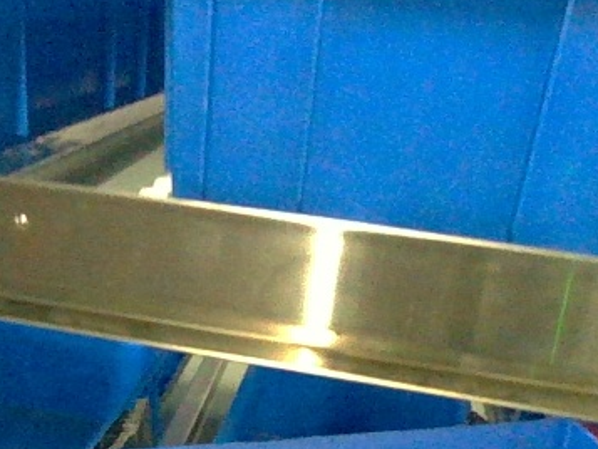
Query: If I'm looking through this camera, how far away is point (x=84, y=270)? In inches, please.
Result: 16.2 inches
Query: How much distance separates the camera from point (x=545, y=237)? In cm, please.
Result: 42.5 centimetres
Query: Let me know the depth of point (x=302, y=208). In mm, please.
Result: 437 millimetres
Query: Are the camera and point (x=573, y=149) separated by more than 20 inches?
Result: no
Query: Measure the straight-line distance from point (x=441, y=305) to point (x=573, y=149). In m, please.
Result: 0.119 metres
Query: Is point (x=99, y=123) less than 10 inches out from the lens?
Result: no
